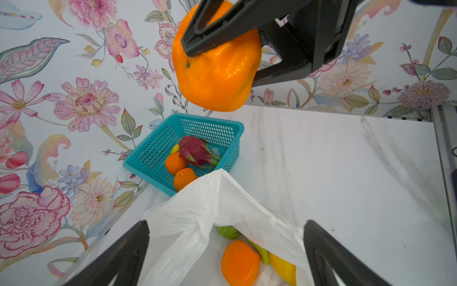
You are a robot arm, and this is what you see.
If this photo were turned upside down, which would then appear lower in it: the orange at 240,265 or the dragon fruit at 196,152? -> the dragon fruit
In the camera image, which one lacks the other on its left side: the yellow fruit at 286,269 or the dragon fruit at 196,152? -> the dragon fruit
From the camera's view, to catch the yellow fruit at 286,269 before it topples sideways into the dragon fruit at 196,152, put the support on its right or left side? -> left
